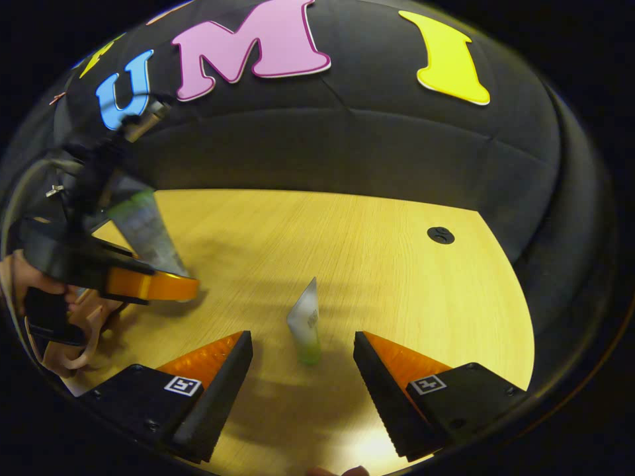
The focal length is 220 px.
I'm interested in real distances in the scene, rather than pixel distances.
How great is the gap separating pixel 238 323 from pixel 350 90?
1.488ft

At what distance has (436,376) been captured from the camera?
6.6cm

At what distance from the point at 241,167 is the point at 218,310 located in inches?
15.15

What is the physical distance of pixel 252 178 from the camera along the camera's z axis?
492mm

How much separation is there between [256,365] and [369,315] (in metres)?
0.143

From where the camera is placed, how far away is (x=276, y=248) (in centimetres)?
33.8

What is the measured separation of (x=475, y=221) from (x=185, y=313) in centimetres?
58.2

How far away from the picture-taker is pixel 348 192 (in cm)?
47.6

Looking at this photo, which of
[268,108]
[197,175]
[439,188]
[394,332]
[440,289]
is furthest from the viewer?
[197,175]

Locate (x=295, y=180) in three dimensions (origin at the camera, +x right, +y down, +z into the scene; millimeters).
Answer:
(-50, -153, 476)

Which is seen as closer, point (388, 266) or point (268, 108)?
point (388, 266)

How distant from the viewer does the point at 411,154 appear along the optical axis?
0.367 metres

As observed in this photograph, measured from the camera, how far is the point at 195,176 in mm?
509

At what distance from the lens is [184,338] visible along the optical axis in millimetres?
195

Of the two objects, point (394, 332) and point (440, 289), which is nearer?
point (394, 332)

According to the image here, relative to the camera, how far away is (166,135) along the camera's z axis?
393 millimetres

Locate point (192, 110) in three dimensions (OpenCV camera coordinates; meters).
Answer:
(-0.277, -0.343, 0.341)

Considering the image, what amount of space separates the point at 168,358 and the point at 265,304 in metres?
0.154

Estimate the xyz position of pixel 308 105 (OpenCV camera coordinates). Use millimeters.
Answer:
(-10, -285, 329)

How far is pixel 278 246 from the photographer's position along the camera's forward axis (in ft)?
1.126

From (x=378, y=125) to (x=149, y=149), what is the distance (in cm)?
61.9

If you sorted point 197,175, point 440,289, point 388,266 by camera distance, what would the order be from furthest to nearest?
point 197,175 > point 388,266 > point 440,289
